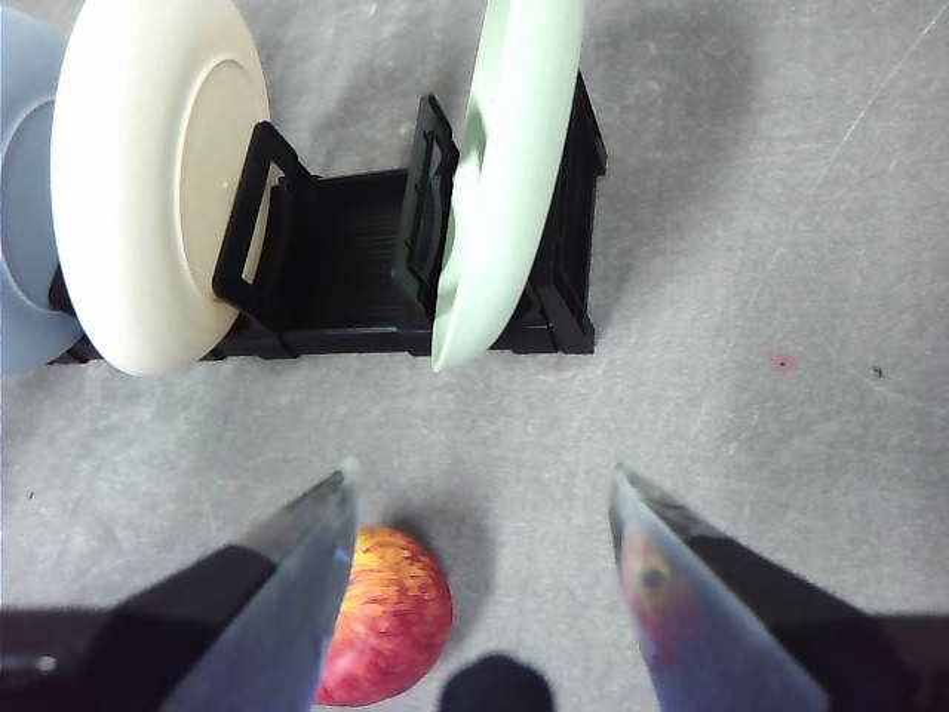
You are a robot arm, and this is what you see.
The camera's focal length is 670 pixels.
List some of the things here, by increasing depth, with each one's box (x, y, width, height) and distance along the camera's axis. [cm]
cream plate: [50, 0, 218, 374]; 26.0 cm
red apple: [317, 527, 137, 179]; 26.1 cm
light blue plate: [0, 7, 82, 367]; 36.7 cm

